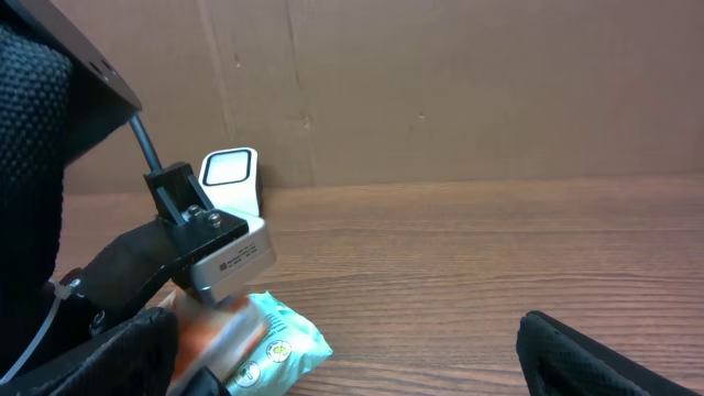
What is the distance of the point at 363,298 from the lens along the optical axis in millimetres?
374

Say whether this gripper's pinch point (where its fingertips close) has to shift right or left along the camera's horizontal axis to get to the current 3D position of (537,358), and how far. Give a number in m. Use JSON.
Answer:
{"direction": "right", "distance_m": 0.046}

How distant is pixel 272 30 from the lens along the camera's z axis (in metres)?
0.555

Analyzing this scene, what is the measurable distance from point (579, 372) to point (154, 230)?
172 millimetres

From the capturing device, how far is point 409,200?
564 millimetres

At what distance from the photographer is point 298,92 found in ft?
1.939

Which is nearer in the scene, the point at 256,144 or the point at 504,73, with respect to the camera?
the point at 504,73

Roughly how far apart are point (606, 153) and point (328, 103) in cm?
44.9

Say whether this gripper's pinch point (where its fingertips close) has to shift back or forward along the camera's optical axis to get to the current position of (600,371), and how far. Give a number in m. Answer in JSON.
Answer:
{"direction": "back", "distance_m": 0.030}

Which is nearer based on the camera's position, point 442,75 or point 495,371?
point 495,371

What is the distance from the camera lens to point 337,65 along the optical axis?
1.848ft

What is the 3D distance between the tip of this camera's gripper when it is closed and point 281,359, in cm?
10.5

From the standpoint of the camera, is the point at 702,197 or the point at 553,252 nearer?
the point at 553,252

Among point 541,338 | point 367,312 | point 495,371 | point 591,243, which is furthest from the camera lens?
point 591,243

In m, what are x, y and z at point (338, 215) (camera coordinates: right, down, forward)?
(-0.016, 0.028, 0.546)

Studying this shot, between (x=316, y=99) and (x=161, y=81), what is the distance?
0.278 m

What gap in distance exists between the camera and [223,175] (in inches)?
21.58

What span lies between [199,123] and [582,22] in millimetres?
622

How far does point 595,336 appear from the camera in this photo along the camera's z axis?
0.300m

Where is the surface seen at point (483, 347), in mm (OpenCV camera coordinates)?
(115, 129, 303)

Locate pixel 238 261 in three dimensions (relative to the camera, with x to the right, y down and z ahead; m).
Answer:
(-0.050, 0.030, 0.163)

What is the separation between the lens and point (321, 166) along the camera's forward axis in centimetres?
64.2

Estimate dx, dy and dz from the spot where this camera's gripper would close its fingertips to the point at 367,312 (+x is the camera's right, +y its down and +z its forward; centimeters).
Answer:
(1.9, 8.0, 25.8)

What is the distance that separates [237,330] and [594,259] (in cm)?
39.1

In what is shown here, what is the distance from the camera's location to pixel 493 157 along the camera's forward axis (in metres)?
0.588

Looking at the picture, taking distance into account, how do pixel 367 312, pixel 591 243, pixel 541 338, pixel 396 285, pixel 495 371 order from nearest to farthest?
pixel 541 338 → pixel 495 371 → pixel 367 312 → pixel 396 285 → pixel 591 243

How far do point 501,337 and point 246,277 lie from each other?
246 mm
